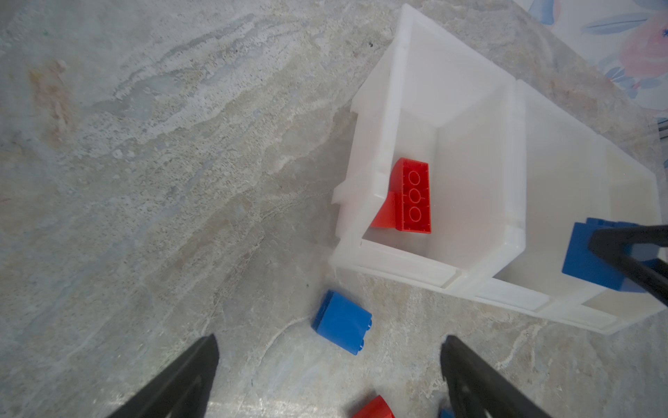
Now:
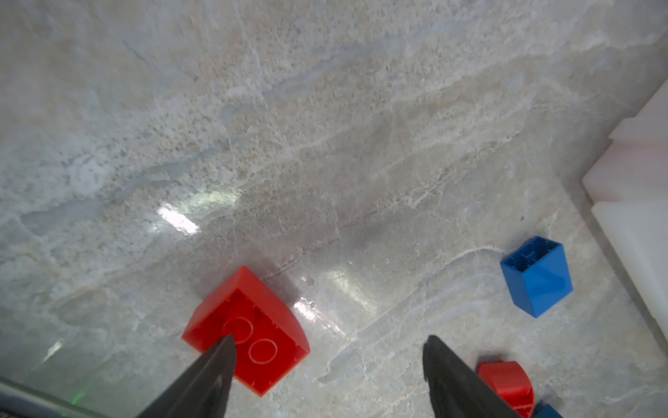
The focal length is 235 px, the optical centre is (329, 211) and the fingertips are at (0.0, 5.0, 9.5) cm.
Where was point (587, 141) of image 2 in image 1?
[323, 211]
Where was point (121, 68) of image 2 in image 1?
out of view
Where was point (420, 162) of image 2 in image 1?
[189, 303]
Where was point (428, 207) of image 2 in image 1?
[216, 327]
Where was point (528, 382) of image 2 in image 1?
[390, 411]
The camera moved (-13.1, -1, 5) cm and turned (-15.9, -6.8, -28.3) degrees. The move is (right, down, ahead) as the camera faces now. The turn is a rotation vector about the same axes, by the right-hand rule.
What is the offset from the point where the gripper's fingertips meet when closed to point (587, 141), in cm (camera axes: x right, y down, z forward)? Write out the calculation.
Same point in image 1: (323, 211)
Lens distortion: small
Corrected for the turn = (323, 211) rotated by (15.9, 6.8, 28.3) degrees = (367, 151)
Disparity in x = 367 - 587 = -220 px
Pixels from centre = 367 - 329 = 38 px
Depth = (focal length × move right - pixels from centre × move ahead) / disparity = (235 × (-13.1) - 38 × 5) / (-220) = (-3078.5 - 190) / (-220) = -3268.5 / (-220) = 14.9 cm
Right of the camera ≈ 16.5 cm
Down from the camera ≈ -4.2 cm
Offset = (right, down, depth) - fingertips = (16.5, -4.2, 14.9) - (0.0, 5.0, 9.5) = (16.5, -9.2, 5.4) cm
If I closed now, would that point be between the fingertips? no
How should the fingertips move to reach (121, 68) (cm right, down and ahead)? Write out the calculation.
Same point in image 1: out of view, so can't triangulate
Depth ≈ 9.1 cm
Right of the camera ≈ -8.1 cm
Down from the camera ≈ -5.2 cm
Offset = (right, down, depth) - fingertips = (-8.1, -5.2, 9.1) - (0.0, 5.0, 9.5) = (-8.1, -10.2, -0.4) cm
If I closed now, would that point be between the fingertips? no
